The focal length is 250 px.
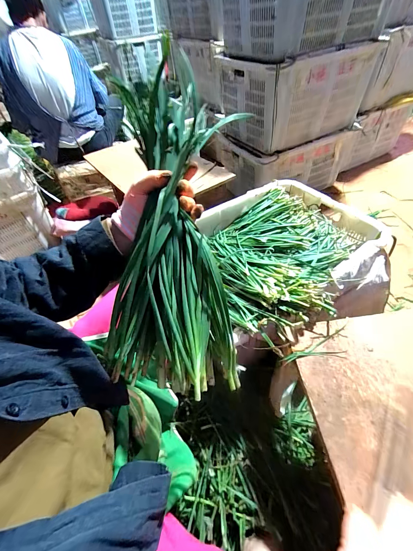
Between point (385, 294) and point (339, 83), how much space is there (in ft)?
3.463

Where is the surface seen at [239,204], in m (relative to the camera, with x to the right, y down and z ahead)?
(0.134, -0.285, 1.024)

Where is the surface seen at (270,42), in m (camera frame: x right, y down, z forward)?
(0.269, -0.986, 1.073)

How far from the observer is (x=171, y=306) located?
1.090ft

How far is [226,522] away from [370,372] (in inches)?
18.56

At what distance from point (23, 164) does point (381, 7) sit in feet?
5.603

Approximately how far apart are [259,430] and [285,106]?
1335 millimetres

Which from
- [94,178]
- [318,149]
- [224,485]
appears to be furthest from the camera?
[94,178]

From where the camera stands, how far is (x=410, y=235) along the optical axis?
1306 mm

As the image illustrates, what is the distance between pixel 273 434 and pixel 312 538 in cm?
20.0

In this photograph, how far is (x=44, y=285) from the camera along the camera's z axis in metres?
0.352

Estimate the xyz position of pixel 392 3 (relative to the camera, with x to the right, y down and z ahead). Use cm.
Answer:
(84.3, -123.7, 115.3)

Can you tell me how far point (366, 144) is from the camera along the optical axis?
170.0 centimetres

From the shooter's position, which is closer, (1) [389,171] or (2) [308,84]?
(2) [308,84]

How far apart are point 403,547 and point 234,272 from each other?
0.541 meters

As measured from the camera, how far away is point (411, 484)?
0.349 meters

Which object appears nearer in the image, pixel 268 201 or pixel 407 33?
pixel 268 201

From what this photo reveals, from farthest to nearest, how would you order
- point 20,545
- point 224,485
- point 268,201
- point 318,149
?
point 318,149 → point 268,201 → point 224,485 → point 20,545

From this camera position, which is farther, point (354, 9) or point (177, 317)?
point (354, 9)

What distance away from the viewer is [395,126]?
174.4 cm

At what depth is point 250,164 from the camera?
1.359 metres

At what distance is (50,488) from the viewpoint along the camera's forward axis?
227 millimetres

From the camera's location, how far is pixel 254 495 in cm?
57.9
